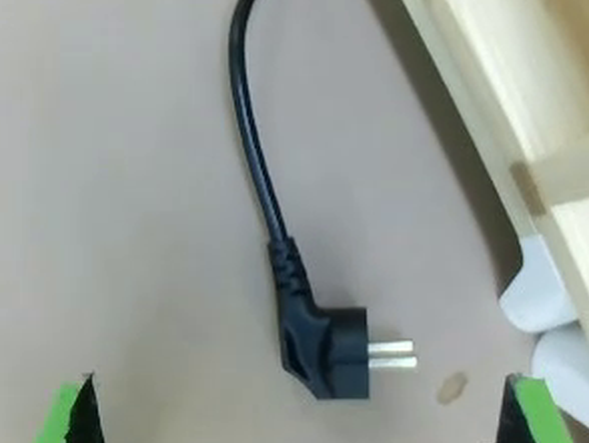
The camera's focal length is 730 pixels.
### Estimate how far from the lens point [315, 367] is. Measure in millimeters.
269 millimeters or so.

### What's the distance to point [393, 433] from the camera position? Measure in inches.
Roughly 11.6 inches.

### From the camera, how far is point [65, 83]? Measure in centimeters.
Maybe 28.4 centimeters.

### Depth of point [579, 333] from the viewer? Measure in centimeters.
Roughly 27.3 centimeters.

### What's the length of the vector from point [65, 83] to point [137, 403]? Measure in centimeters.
It comes to 13.3 centimeters.

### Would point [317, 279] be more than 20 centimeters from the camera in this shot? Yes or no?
yes

